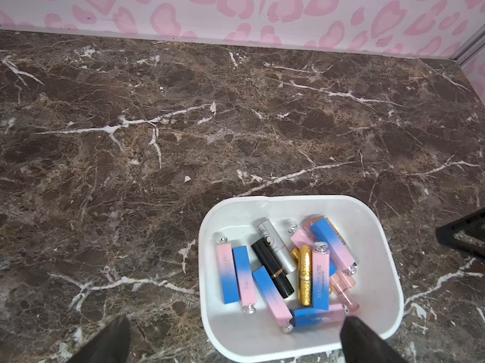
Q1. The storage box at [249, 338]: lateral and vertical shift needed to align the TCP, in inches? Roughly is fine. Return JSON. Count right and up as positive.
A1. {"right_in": 1, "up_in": -7}

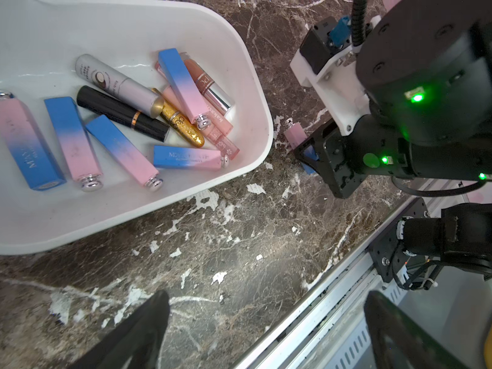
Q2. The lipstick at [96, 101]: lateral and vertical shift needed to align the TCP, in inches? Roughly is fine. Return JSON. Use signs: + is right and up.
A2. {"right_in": -6, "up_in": 3}

